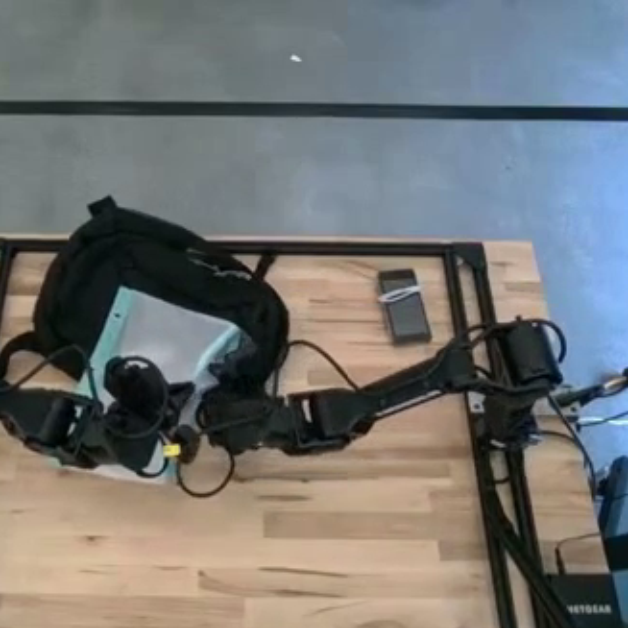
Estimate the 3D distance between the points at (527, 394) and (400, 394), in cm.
13.9
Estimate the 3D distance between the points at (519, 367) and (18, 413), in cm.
58.5
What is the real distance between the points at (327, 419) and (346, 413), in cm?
2.9
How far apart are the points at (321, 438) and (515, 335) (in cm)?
26.7
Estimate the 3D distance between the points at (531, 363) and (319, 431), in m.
0.27
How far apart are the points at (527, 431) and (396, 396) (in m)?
0.29
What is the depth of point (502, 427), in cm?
90.5
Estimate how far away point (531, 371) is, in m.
0.68
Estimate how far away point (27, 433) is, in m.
0.73
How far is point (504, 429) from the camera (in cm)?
90.2
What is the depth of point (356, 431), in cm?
79.0
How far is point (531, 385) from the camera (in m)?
0.69
